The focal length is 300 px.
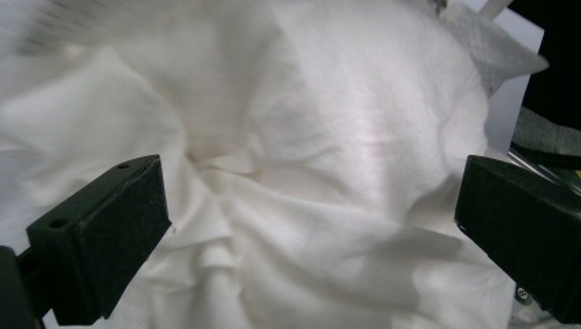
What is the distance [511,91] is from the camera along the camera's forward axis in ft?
0.940

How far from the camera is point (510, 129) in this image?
0.267 meters

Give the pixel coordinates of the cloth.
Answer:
[329, 103]
